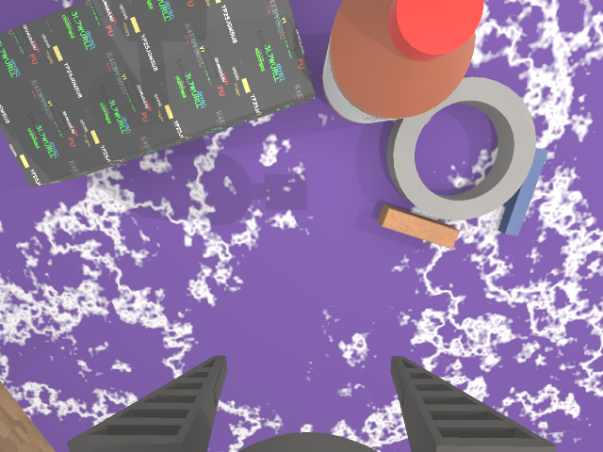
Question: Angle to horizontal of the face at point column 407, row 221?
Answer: 0 deg.

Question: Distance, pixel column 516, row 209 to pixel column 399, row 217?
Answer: 3.9 inches.

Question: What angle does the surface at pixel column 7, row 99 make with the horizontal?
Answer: 0 deg.

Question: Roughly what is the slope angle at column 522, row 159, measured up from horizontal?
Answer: 0 deg.

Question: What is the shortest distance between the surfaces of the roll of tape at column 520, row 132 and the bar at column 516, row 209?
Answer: 0.2 inches.

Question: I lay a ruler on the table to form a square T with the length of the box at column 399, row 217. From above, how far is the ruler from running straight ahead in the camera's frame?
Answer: 18 deg.

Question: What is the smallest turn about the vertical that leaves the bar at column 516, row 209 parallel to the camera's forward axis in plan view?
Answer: 6 deg.

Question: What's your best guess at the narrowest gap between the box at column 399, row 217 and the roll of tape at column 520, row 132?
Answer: 0.2 inches.

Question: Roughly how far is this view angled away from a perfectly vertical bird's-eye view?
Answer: 15 deg.

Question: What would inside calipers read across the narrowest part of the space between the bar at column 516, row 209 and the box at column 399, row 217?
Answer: 1.6 inches.

